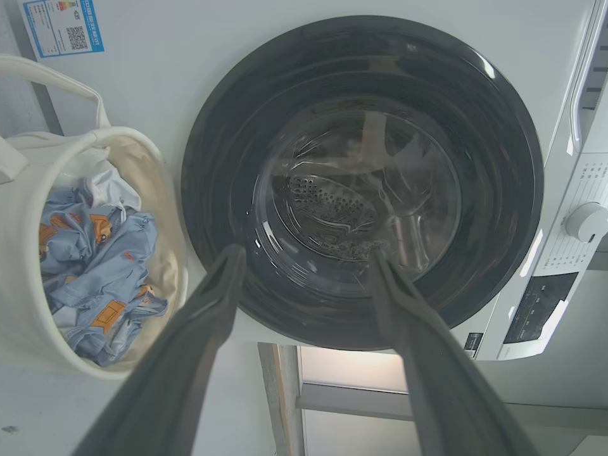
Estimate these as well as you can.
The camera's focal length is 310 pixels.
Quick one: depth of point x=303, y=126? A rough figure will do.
Approximately 43 cm.
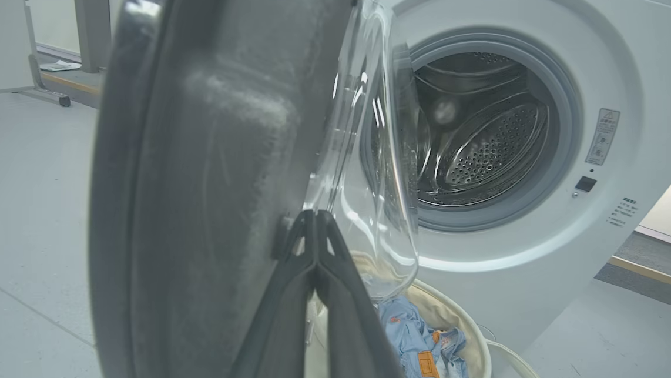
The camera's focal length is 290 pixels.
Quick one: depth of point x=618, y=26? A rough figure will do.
Approximately 36 cm.
